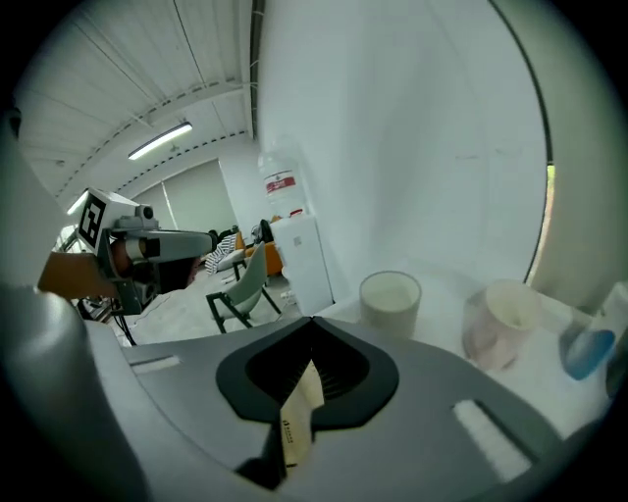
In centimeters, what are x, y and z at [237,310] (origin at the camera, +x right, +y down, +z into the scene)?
(-48.0, 38.5, 80.8)

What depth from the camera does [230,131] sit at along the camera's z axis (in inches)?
103.35

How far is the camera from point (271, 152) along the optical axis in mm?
851

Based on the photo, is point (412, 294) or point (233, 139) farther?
point (233, 139)

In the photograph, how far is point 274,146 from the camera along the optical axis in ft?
2.788

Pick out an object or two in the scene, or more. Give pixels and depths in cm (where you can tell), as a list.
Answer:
- white cup (392, 300): 17.2 cm
- translucent cup (499, 325)

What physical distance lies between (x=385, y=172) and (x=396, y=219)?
12.8cm

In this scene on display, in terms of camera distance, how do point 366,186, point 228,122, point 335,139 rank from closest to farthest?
1. point 366,186
2. point 335,139
3. point 228,122

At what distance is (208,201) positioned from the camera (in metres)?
3.255

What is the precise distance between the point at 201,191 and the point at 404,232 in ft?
14.662

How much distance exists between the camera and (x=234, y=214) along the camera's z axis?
11.617 feet

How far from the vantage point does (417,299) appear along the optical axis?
0.160m

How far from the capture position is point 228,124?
2.269m

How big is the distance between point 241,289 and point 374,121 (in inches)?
37.17

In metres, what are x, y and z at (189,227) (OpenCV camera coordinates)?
(-3.370, -0.529, 3.232)

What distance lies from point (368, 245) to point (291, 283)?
72.9 cm

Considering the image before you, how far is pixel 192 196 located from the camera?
3087 millimetres

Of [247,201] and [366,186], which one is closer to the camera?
[366,186]
